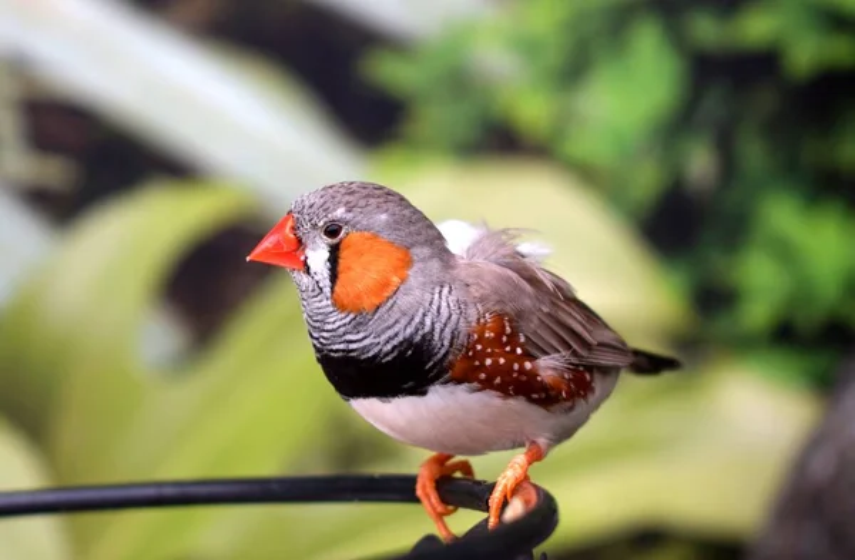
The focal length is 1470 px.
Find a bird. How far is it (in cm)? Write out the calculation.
Position in the image: (448, 335)
Edges: (281, 220), (580, 425)
Size in pixels = √((580 - 281)² + (425 - 220)²) = 363 px
Physical size ≈ 6.6 cm
Depth = focal length · physical size / size in pixels = 1470 · 6.6 / 363 = 26.7 cm
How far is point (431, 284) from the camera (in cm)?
26.5
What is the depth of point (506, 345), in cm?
27.4
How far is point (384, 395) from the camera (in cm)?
26.3
